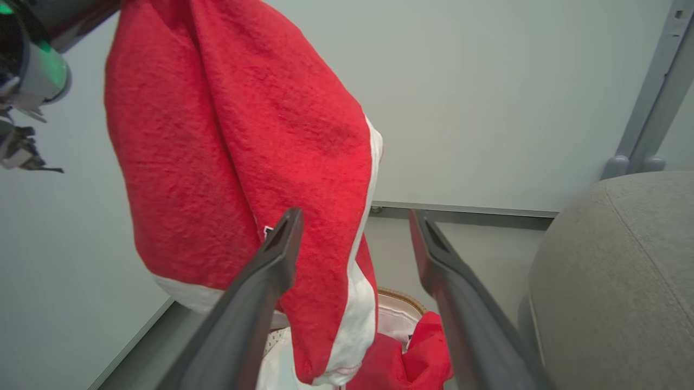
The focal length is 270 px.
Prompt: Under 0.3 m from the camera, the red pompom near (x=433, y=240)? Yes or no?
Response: Not in the image

Prompt: Find the hanging clothing. Give the pixel, then the depth in metres.
Response: (x=244, y=136), 0.144 m

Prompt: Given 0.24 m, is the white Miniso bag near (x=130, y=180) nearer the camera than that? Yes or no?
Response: Not visible

Prompt: What's the distance to the surface at (x=628, y=288) from the camera position? (in metres) Number only.
Response: 0.235

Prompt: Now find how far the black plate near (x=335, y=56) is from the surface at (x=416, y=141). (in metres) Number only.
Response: Not found

Prompt: Is the distance from the camera to the basket near (x=401, y=296) greater than the distance to the surface at (x=313, y=90)? Yes or no?
Response: Yes

